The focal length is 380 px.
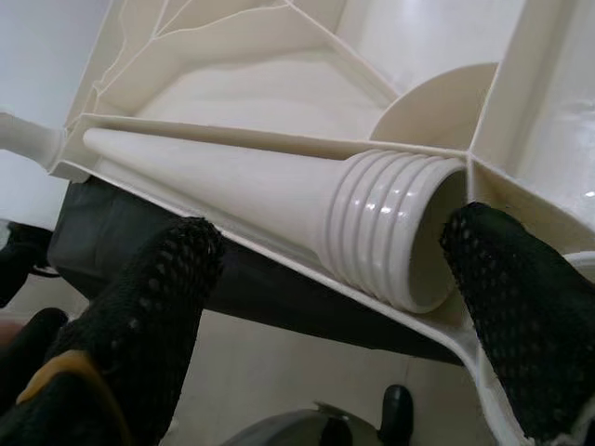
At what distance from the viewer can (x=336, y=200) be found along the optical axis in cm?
10.6

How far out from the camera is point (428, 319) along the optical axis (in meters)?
0.105

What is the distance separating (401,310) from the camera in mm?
104

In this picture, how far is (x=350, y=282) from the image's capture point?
11.3 cm

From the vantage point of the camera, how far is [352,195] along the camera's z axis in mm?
102

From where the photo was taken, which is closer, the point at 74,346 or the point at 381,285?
the point at 74,346

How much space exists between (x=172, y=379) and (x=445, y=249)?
0.068 m

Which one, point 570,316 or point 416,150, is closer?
point 570,316

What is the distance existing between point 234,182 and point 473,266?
0.312 ft

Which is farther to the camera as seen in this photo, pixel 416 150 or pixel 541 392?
pixel 416 150

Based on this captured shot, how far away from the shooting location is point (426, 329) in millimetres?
100

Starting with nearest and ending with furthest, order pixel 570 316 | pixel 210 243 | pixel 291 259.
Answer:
pixel 570 316 < pixel 210 243 < pixel 291 259

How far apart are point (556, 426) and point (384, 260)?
47mm

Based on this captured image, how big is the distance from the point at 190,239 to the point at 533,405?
0.073 m

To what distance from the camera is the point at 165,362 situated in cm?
6.5

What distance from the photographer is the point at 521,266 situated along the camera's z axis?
0.068 meters

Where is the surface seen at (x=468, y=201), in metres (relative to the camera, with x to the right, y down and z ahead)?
(0.045, -0.005, 0.098)

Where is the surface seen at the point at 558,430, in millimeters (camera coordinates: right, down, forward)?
(41, 33, 59)

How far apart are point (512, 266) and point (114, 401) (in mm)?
71

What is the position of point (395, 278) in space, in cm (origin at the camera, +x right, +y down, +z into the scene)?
(2.5, 1.5, 9.7)

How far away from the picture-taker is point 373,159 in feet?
0.337

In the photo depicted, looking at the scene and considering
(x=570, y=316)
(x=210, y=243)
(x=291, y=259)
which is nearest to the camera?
(x=570, y=316)

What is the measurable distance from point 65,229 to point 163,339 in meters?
0.426
